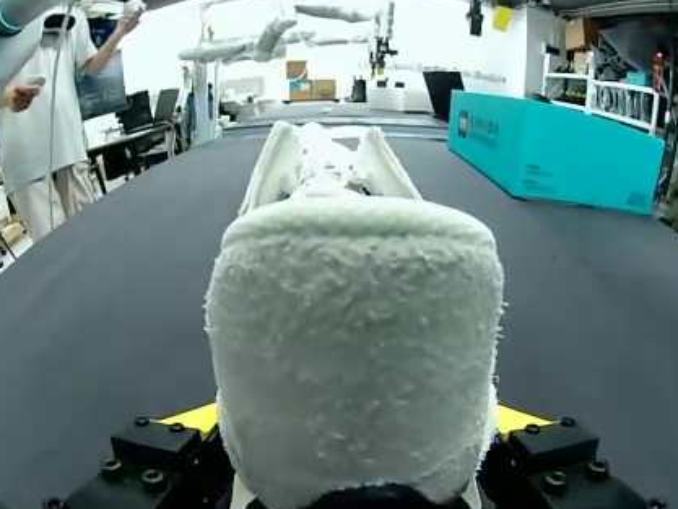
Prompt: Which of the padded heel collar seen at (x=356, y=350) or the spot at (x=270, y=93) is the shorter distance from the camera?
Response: padded heel collar seen at (x=356, y=350)

